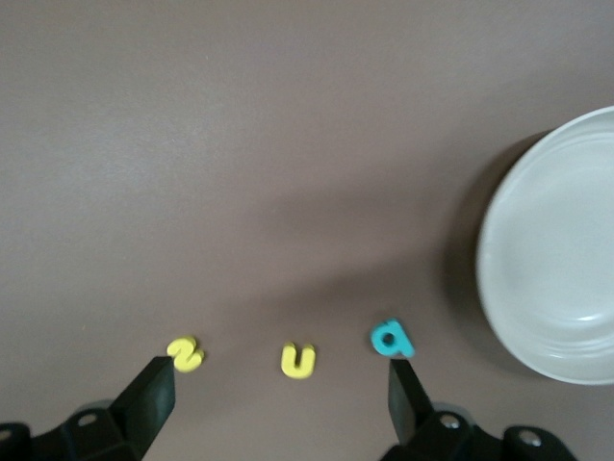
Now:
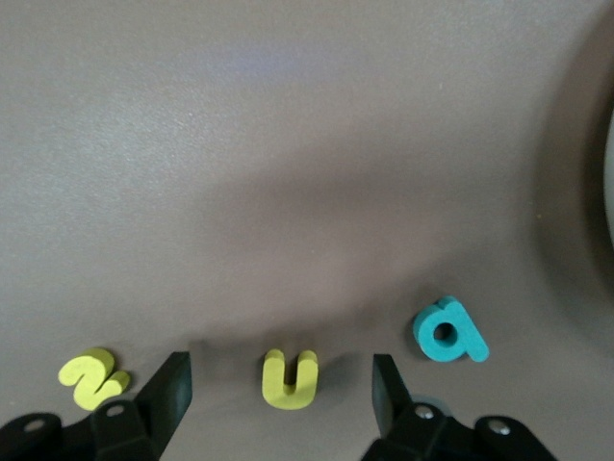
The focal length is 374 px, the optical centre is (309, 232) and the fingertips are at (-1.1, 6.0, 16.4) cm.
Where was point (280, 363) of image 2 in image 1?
[292, 349]
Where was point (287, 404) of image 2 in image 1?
[296, 374]
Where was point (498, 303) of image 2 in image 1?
[421, 323]
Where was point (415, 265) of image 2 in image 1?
[373, 298]
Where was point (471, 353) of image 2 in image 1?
[402, 351]
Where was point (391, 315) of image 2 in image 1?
[358, 325]
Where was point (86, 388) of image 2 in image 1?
[181, 358]
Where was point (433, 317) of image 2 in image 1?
[382, 329]
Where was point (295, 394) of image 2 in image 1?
[301, 368]
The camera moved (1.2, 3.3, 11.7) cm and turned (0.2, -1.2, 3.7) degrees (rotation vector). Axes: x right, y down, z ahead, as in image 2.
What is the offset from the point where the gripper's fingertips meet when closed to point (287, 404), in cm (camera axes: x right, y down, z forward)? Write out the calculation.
Same point in image 1: (296, 374)
Lens distortion: small
With the camera's turn undone = (296, 374) rotated by (-0.2, 1.2, -3.7) degrees = (313, 376)
Shift in y = 376 - 404 = -28 px
Pixels from centre = 376 - 232 = 144 px
Depth = (focal length · move down - pixels from centre · move ahead) / shift = (374 · 3.3 - 144 · 11.7) / (-28) = (1234.2 - 1684.8) / (-28) = -450.6 / (-28) = 16.1 cm
Right of the camera = (x - centre x) · depth / focal length = (287 - 309) · 16.1 / 374 = -0.9 cm
Down from the camera = (y - centre y) · depth / focal length = (404 - 232) · 16.1 / 374 = 7.4 cm
From the fingertips = (right, down, depth) - fingertips = (-0.9, 7.4, 16.1) - (-1.1, 6.0, 16.4) = (0.2, 1.4, -0.3) cm
Between the fingers? maybe
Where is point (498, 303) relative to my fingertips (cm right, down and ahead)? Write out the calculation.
Same point in image 1: (421, 323)
Lens distortion: small
With the camera's turn undone = (421, 323) rotated by (-0.2, 1.2, -3.7) degrees = (435, 317)
Shift in x = 435 - 498 = -63 px
Pixels from centre = 435 - 309 = 126 px
Depth = (focal length · move right - pixels from centre · move ahead) / shift = (374 · 1.2 - 126 · 11.7) / (-63) = (448.8 - 1474.2) / (-63) = -1025.4 / (-63) = 16.3 cm
Right of the camera = (x - centre x) · depth / focal length = (498 - 309) · 16.3 / 374 = 8.2 cm
Down from the camera = (y - centre y) · depth / focal length = (303 - 232) · 16.3 / 374 = 3.1 cm
From the fingertips = (right, down, depth) - fingertips = (8.2, 3.1, 16.3) - (-1.1, 6.0, 16.4) = (9.3, -2.9, -0.1) cm
Between the fingers? no
